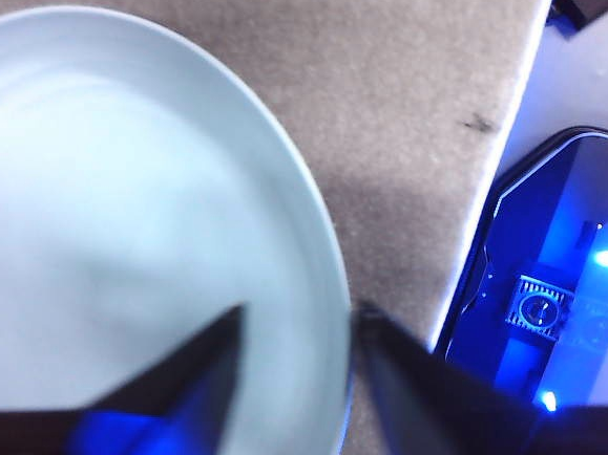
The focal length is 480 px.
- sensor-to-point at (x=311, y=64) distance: 6 inches
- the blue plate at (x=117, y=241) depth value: 7 inches
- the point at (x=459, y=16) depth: 6 inches
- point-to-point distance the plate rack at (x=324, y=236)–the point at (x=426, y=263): no plate rack in view
